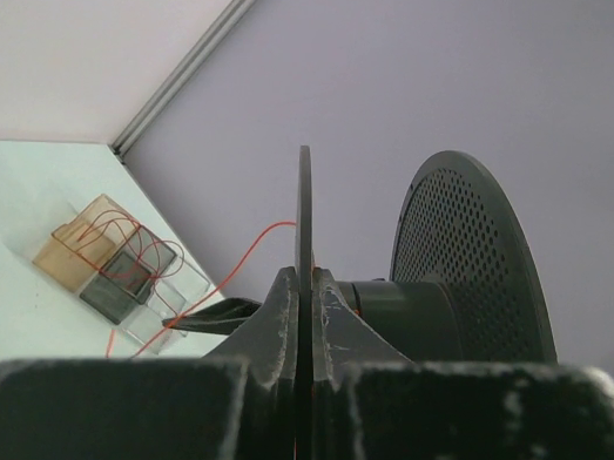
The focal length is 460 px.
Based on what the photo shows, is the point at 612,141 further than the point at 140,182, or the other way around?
the point at 140,182

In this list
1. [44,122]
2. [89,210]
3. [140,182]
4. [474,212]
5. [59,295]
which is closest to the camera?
[474,212]

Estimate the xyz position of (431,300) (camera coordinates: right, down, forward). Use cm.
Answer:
(5.0, 2.8, 18.3)

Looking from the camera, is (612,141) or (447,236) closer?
(447,236)

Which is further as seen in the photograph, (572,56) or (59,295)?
(572,56)

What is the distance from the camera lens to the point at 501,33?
2.634ft

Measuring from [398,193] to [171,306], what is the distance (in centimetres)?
47.3

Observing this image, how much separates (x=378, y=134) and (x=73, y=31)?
550 mm

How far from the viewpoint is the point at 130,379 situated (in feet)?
0.113

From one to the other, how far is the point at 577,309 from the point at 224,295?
2.321ft

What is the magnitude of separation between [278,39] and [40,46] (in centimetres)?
43.3

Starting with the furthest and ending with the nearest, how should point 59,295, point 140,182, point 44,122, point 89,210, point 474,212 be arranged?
1. point 140,182
2. point 44,122
3. point 89,210
4. point 59,295
5. point 474,212

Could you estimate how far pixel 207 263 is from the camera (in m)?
1.039

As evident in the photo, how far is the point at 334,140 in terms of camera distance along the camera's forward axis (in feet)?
3.010

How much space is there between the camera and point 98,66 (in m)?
0.806

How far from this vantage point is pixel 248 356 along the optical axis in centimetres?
7.9

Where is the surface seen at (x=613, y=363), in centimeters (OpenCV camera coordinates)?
(55.9, 24.3, 82.5)

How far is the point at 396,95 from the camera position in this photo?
87.2 centimetres

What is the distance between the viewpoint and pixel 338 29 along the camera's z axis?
34.86 inches

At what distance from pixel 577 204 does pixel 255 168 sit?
621mm

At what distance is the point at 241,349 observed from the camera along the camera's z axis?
0.083m

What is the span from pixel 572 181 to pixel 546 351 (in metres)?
0.802

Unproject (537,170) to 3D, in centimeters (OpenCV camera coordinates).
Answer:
(41.6, -10.7, 81.7)
